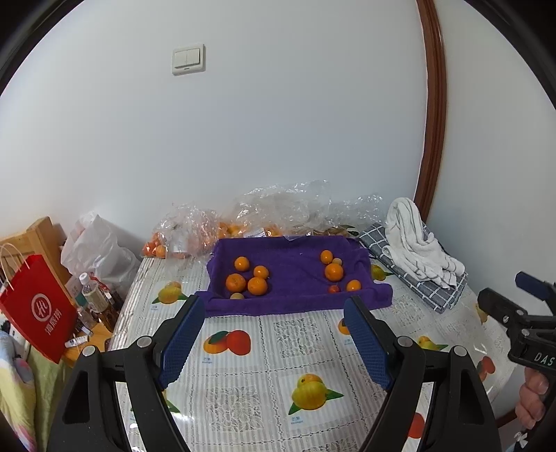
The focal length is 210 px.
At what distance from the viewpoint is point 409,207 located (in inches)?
19.02

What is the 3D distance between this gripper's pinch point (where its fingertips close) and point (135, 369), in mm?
92

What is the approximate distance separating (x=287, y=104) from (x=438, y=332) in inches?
25.80

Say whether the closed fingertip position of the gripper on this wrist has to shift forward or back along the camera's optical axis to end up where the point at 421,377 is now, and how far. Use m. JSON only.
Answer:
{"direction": "back", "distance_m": 0.080}

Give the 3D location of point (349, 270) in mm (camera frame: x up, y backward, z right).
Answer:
(-69, -480, 175)

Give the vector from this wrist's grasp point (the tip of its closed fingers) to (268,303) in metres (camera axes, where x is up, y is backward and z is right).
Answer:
(-0.078, -0.249, -0.011)

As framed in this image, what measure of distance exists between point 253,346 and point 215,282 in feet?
0.502

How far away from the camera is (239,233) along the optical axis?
0.553 metres

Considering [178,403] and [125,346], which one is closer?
[178,403]

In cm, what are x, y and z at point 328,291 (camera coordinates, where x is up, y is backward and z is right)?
(-10.8, -43.8, 11.4)

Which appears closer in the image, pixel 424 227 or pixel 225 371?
pixel 225 371

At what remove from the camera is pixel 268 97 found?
46.8cm

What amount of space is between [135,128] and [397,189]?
87.8 centimetres

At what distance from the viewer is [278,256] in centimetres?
53.2

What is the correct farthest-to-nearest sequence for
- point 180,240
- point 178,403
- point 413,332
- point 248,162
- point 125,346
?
point 248,162 → point 180,240 → point 413,332 → point 125,346 → point 178,403

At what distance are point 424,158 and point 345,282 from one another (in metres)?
0.584

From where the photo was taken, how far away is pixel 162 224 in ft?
1.665

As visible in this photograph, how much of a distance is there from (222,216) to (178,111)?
1.065 ft

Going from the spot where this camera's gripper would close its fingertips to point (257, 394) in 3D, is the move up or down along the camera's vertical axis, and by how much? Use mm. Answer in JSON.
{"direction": "down", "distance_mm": 192}

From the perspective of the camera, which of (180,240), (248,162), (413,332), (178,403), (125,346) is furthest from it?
(248,162)

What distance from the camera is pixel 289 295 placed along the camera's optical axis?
430 millimetres

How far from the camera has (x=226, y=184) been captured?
57.9 centimetres

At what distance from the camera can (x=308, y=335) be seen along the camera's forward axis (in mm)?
352

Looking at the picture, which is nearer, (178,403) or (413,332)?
(178,403)

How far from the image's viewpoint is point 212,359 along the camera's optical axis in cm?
30.5

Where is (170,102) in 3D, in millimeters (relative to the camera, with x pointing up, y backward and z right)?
(366, -427, -276)

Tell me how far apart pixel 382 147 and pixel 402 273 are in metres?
0.405
